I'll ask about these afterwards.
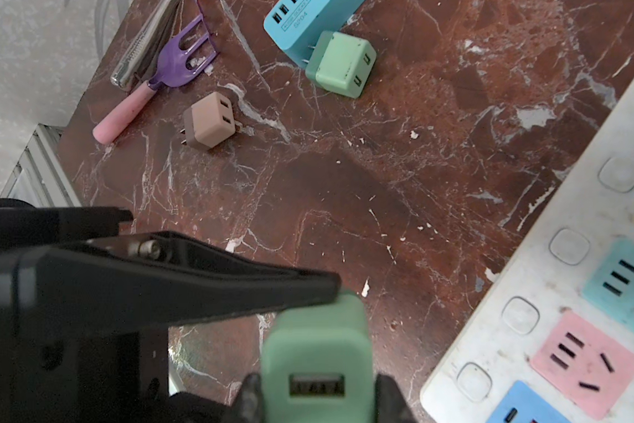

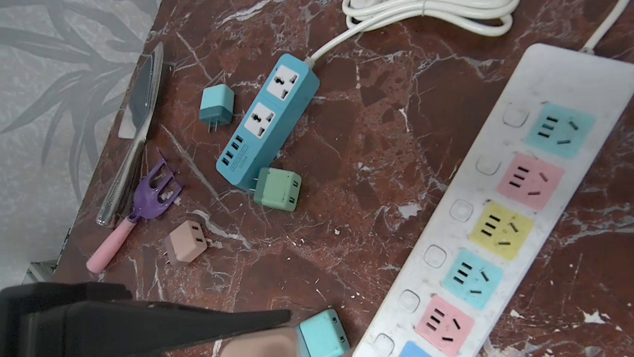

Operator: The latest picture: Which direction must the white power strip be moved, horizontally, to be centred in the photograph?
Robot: Left
